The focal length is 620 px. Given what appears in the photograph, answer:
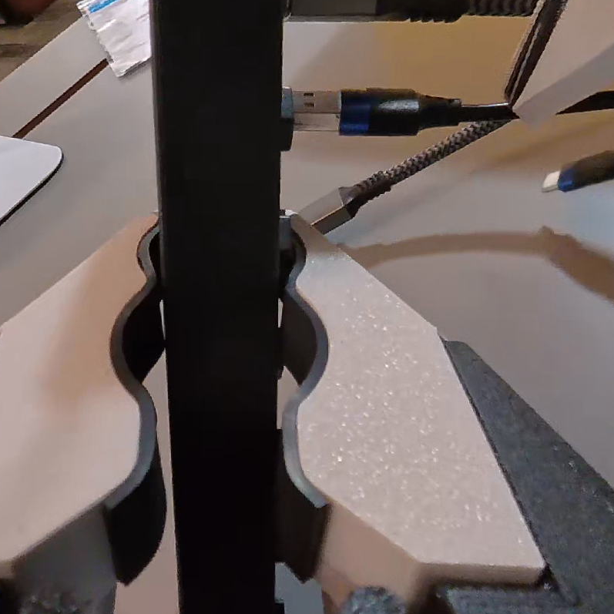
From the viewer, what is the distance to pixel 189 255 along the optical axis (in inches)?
3.97

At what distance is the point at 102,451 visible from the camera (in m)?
0.074

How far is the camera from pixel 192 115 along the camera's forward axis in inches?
3.64

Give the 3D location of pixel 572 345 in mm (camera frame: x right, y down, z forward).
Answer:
(75, 10, 195)

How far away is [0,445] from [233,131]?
5.6 cm

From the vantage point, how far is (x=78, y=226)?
0.342 metres

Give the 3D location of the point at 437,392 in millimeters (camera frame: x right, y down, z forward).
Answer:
(17, 11, 89)

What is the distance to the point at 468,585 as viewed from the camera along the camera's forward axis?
6.8 cm

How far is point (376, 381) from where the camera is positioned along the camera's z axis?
0.292 ft

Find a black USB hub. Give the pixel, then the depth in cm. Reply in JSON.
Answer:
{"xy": [216, 53], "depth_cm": 9.0}

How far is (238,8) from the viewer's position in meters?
0.088

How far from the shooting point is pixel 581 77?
11.3cm
